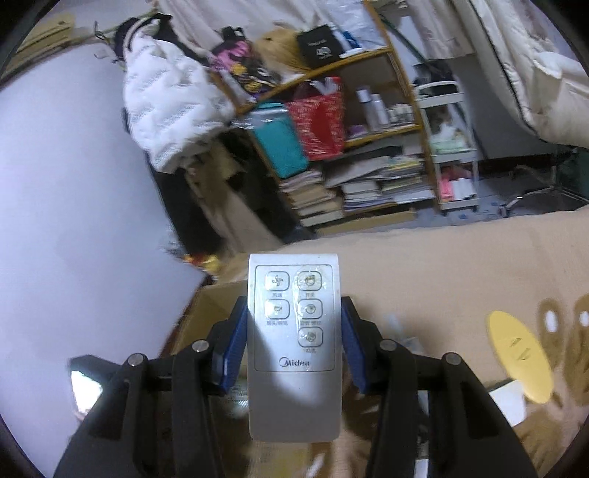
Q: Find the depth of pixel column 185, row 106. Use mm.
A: approximately 580 mm
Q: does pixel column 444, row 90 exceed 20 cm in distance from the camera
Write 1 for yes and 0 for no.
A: 1
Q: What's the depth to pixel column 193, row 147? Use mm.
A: approximately 767 mm
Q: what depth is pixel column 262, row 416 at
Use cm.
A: approximately 7.9 cm
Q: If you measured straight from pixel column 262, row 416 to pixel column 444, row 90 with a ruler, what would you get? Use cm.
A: approximately 92.4 cm
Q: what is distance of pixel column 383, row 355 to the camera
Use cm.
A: approximately 6.8 cm
